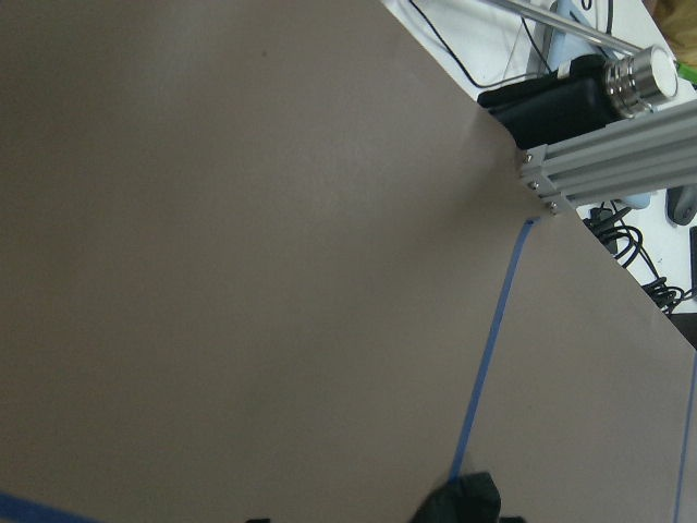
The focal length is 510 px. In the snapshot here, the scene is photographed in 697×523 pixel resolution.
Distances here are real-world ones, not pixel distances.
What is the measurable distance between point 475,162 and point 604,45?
18.81 inches

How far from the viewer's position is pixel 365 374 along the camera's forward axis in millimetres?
340

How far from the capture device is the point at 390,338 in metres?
0.357

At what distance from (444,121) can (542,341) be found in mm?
220

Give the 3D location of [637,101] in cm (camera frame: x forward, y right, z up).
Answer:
(41.6, 23.8, 13.3)

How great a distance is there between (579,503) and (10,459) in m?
0.462

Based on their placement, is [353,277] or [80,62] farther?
[353,277]

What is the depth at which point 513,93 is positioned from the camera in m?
0.478

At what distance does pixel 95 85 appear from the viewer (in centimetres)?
26.0

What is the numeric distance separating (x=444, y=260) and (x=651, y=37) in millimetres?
855

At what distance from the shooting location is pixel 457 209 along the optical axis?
41.8cm

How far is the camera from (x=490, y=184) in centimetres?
44.7

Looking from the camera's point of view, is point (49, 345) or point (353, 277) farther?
point (353, 277)

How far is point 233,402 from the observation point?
0.936 ft

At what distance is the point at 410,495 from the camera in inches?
13.82

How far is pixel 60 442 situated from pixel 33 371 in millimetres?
36

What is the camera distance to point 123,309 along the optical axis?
256mm

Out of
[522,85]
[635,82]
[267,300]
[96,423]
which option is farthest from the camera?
[522,85]

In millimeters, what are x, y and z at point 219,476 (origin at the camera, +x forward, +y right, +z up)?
(276, -71, -116)

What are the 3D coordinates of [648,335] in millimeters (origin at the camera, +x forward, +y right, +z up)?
(598, 356, -85)

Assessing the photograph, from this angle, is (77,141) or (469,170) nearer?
(77,141)

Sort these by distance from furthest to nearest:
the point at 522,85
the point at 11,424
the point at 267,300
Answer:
the point at 522,85 > the point at 267,300 > the point at 11,424

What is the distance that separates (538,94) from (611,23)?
52.6cm
